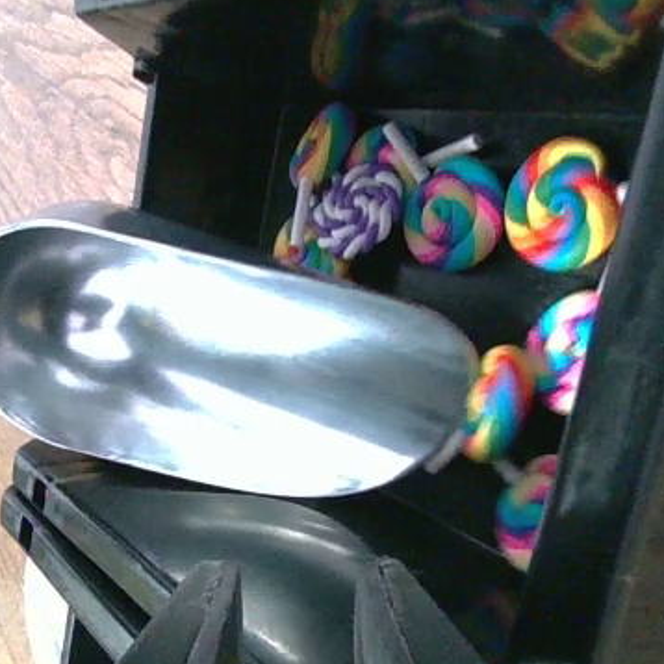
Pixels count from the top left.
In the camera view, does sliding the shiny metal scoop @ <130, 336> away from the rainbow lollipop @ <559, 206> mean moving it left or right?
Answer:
Left.
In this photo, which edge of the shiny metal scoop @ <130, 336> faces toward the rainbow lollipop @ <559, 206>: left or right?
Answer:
Right.
